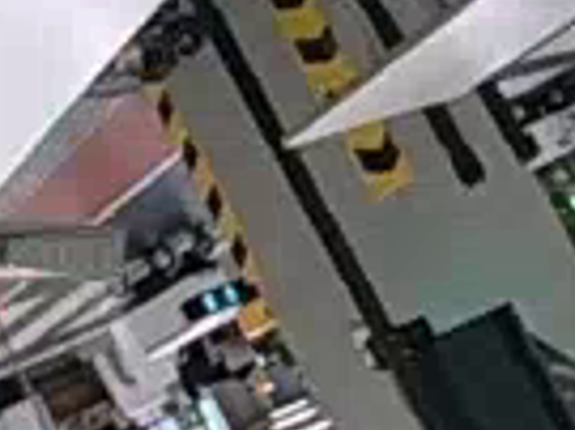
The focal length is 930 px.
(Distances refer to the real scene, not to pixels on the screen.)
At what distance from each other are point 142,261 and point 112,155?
3026mm

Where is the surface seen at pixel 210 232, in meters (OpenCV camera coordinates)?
(-0.614, 0.137, 7.243)

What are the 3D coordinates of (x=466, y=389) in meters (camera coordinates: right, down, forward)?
(0.361, 0.359, 1.927)

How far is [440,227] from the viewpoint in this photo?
8.978 ft

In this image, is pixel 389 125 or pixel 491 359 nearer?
pixel 491 359

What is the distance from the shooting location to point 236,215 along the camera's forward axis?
10.174 ft

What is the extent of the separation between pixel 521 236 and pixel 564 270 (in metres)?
0.21

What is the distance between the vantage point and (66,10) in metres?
0.63

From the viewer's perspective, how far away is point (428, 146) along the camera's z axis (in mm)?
2784

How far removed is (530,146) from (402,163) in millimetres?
495

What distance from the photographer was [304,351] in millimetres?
3054

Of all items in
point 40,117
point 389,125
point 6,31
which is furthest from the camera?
point 389,125

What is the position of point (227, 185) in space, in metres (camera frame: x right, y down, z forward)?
(-0.206, -0.098, 3.099)

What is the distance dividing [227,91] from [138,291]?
438.5 centimetres

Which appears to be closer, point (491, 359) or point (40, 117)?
point (40, 117)

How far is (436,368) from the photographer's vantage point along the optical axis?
6.367ft

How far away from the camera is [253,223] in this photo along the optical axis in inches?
120.88

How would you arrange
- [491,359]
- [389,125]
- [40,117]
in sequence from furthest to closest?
[389,125] > [491,359] > [40,117]

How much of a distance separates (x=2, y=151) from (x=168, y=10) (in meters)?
1.98

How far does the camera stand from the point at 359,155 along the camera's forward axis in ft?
9.21

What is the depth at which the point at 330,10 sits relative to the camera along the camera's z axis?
2831 mm

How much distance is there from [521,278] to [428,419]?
3.708ft

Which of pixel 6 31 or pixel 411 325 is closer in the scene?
pixel 6 31
